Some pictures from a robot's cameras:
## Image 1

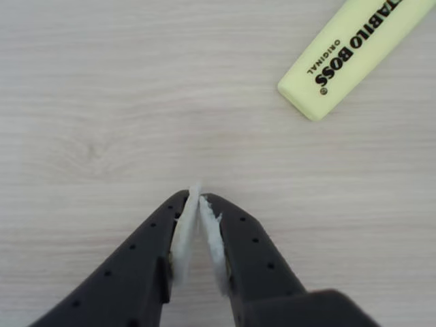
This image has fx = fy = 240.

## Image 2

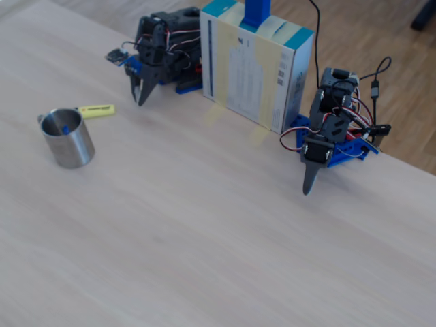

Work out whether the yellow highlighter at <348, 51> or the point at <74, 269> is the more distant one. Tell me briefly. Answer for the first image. The point at <74, 269> lies farther out.
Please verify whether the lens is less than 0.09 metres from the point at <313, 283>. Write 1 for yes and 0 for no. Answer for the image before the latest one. 0
